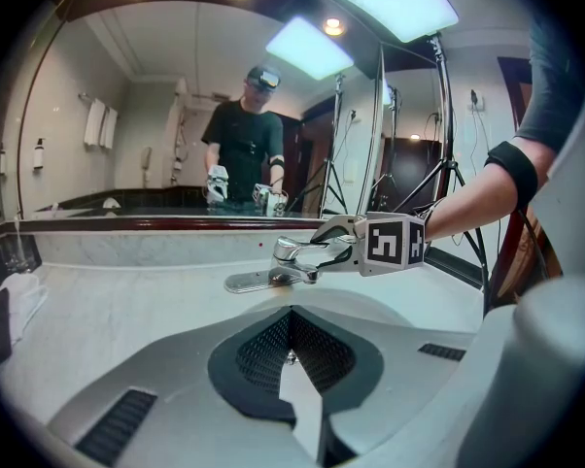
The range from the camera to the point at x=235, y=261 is 39.4 cm.
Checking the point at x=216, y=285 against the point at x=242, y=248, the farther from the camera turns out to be the point at x=242, y=248.
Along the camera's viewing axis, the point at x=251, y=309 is 26.1 cm out.
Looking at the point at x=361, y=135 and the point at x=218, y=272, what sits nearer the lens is the point at x=218, y=272.
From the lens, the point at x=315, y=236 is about 31.1 cm away.
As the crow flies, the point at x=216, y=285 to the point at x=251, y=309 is 10.2 cm.
